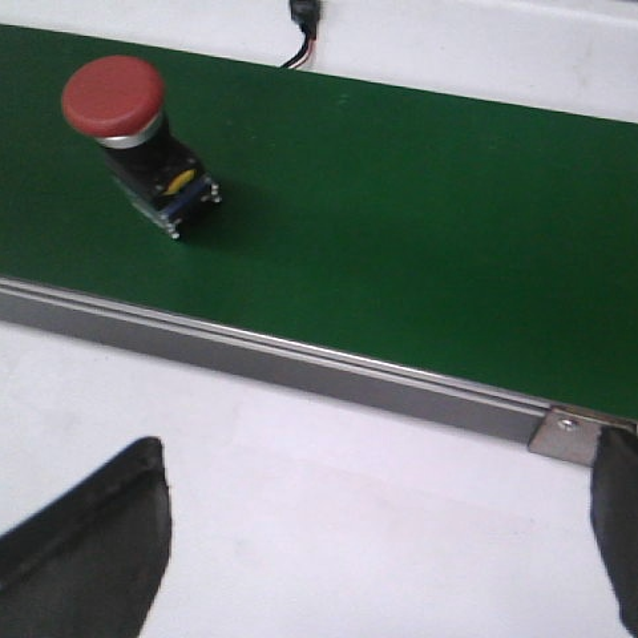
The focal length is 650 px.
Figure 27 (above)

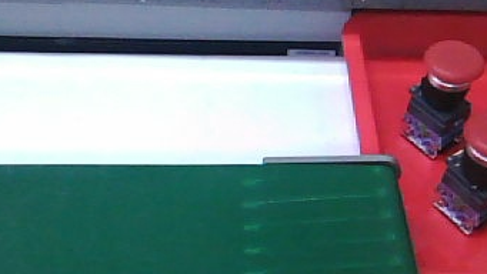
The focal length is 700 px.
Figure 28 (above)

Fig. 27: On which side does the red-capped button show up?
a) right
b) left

b) left

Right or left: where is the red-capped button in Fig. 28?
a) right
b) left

a) right

